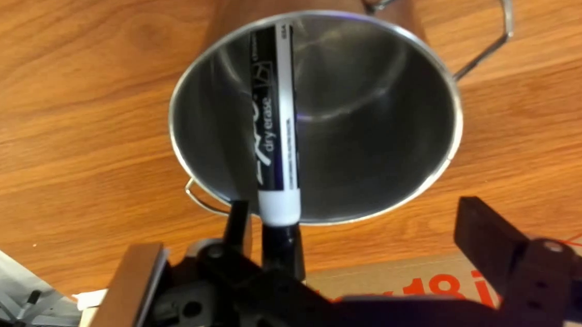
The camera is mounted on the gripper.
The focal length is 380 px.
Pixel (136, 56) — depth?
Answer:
19.1 cm
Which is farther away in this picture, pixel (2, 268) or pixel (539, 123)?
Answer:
Pixel (2, 268)
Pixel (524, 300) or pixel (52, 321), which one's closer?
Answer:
Pixel (524, 300)
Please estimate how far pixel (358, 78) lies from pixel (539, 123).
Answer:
10.7 cm
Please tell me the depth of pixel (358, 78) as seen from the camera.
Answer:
19.0 cm
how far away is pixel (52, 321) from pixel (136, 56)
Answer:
227.5 cm
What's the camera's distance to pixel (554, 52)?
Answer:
18.4 cm
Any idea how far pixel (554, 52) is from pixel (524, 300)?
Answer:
14.7 cm
